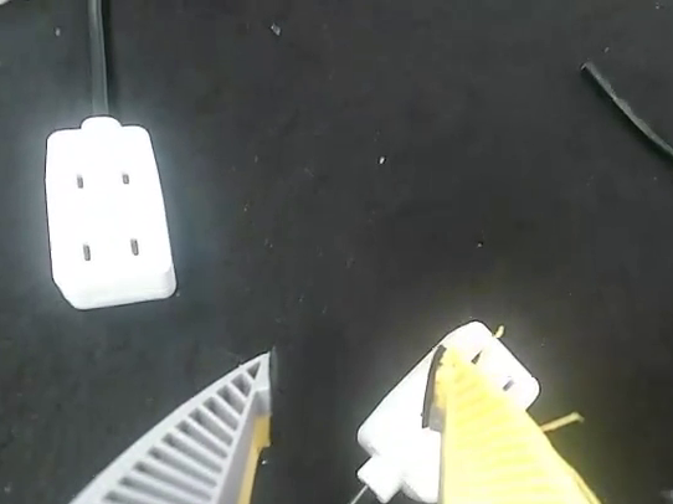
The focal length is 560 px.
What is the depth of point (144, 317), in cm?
17.3
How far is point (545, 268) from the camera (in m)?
0.218
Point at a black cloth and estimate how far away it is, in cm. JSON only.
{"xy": [517, 210], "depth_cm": 22.5}
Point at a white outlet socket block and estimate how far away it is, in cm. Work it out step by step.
Pixel: (106, 205)
Endpoints: (91, 119), (118, 304)
Size in pixels = sqrt((118 - 91)^2 + (304 - 119)^2) = 187 px
Physical size ≈ 5.8 cm
Depth = focal length * physical size / size in pixels = 560 * 5.8 / 187 = 17.4 cm
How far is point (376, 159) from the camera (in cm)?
21.9
